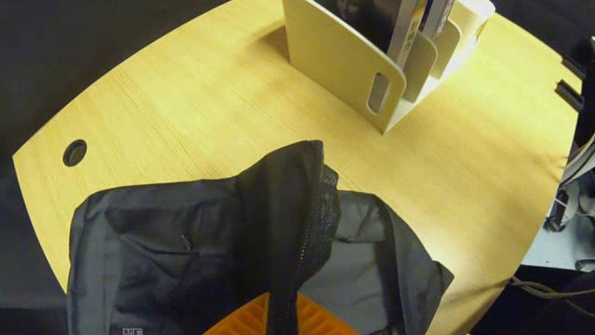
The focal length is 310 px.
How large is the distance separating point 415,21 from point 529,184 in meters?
0.359

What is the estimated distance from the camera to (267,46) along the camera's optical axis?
522 millimetres

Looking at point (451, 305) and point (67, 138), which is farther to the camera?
point (67, 138)

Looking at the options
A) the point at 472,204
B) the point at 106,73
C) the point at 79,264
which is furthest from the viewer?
the point at 106,73

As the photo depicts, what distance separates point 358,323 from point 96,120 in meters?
0.563

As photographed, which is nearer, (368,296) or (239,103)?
(368,296)

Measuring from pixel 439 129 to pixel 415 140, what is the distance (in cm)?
5.4

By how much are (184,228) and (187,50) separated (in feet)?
1.319

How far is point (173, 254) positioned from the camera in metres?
0.325

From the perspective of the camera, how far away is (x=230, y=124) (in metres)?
0.445

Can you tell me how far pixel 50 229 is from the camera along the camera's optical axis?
0.366 metres

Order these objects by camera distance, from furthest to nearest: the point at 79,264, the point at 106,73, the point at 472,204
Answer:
the point at 106,73 > the point at 472,204 > the point at 79,264

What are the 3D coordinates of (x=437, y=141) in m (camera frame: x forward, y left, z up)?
(0.432, -0.219, 0.047)

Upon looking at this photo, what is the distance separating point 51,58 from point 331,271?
1.947 feet

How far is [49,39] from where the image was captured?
327mm

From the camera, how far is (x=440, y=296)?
32.4 cm

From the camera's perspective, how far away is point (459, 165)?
415 mm

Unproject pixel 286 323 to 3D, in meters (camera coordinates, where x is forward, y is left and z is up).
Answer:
(0.110, 0.003, -0.074)

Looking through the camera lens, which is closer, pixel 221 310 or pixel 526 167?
pixel 221 310

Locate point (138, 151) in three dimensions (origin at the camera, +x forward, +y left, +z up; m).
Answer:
(0.429, 0.251, 0.032)

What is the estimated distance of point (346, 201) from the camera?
0.369 meters

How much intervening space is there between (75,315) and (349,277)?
0.336 m

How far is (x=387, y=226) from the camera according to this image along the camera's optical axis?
0.355 metres
